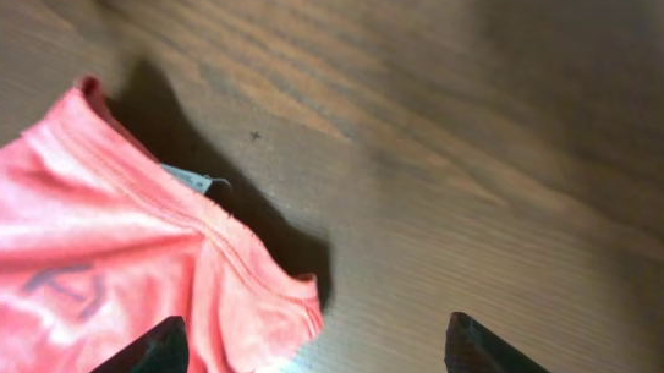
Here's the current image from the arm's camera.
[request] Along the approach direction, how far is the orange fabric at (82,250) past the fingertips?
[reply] 12.6 centimeters.
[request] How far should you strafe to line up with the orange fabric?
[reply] Left by 13.7 centimeters.
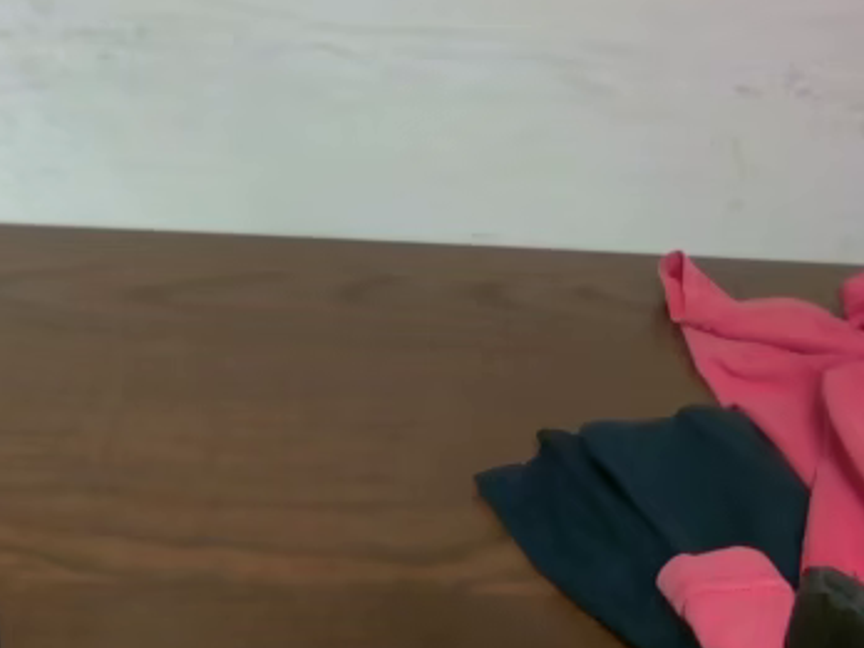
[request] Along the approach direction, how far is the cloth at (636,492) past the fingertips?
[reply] 22.8 centimeters.
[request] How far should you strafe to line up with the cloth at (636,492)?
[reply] Right by 11.1 centimeters.
